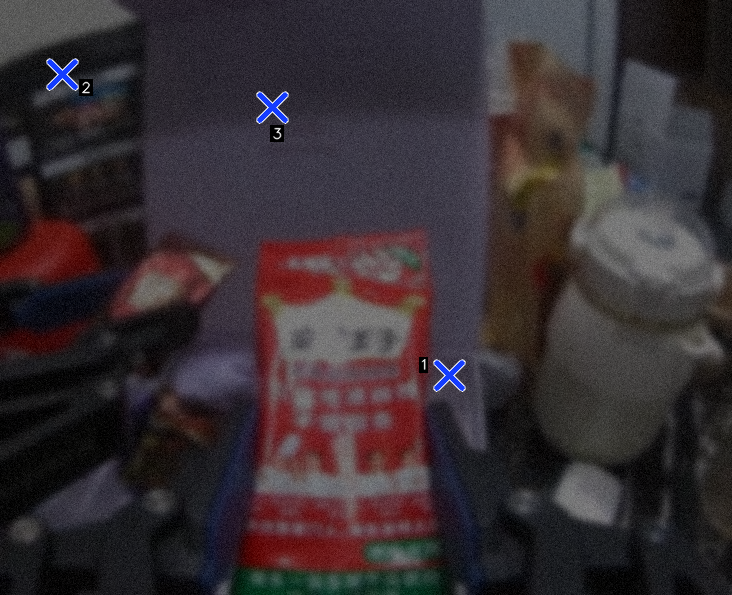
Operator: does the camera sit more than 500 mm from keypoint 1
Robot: No
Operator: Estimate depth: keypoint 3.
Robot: About 258 mm
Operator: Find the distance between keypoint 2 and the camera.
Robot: About 248 mm
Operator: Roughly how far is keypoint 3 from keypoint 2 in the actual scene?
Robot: About 164 mm
